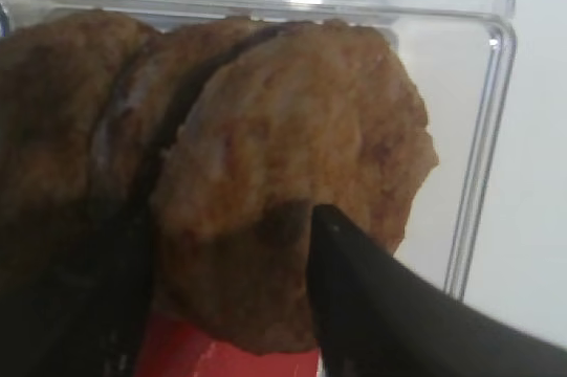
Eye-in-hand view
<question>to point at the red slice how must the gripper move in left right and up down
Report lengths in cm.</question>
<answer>left: 1.4cm / down: 5.5cm</answer>
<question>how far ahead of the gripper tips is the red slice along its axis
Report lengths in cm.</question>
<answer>1.6cm</answer>
